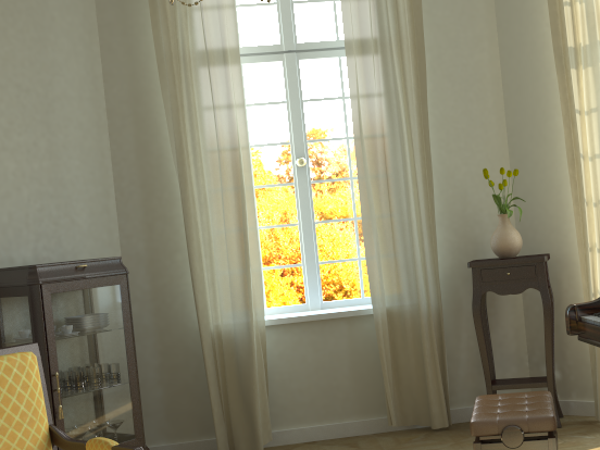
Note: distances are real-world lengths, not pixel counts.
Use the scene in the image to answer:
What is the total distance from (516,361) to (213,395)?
2097 mm

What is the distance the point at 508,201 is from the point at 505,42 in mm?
1100

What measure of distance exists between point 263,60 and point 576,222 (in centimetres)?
246

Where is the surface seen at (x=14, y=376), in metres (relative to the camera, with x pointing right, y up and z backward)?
(-1.08, -0.58, -3.80)

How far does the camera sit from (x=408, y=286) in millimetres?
6434

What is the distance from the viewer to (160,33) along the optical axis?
639 cm

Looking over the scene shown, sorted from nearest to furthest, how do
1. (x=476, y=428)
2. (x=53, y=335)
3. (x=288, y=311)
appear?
(x=476, y=428)
(x=53, y=335)
(x=288, y=311)

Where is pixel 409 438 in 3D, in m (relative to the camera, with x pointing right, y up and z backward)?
(0.72, -1.41, -6.29)

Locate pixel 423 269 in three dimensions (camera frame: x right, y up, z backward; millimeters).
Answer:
(827, -295, -6417)

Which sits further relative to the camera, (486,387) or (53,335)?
(486,387)

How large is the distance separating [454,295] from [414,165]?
37.5 inches

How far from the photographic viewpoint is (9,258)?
596 centimetres

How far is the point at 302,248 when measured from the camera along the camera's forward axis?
6.88 meters

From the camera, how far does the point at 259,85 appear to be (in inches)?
272

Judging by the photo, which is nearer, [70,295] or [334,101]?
[70,295]

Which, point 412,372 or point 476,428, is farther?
point 412,372

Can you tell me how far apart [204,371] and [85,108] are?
1891 mm

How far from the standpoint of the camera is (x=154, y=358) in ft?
21.5

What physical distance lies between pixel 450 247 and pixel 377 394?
1.13 m

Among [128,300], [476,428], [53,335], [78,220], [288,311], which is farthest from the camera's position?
[288,311]

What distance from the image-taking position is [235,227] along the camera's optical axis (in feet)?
20.8

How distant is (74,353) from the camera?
18.3ft

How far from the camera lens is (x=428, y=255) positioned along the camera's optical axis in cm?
645
